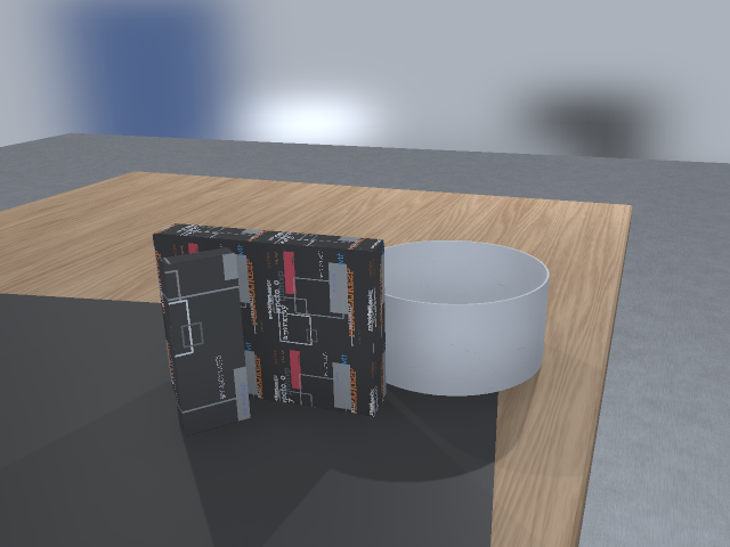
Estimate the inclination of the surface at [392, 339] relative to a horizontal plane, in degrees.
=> Approximately 90 degrees
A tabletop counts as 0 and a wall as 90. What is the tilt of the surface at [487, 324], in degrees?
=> Approximately 90 degrees
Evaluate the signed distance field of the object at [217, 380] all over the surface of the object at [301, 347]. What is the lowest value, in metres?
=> Approximately 0.012m
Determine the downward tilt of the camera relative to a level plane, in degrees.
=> Approximately 20 degrees
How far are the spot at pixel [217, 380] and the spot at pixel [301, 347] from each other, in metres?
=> Approximately 0.048m
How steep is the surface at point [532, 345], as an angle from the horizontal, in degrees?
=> Approximately 89 degrees
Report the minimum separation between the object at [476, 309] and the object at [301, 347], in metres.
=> Approximately 0.014m
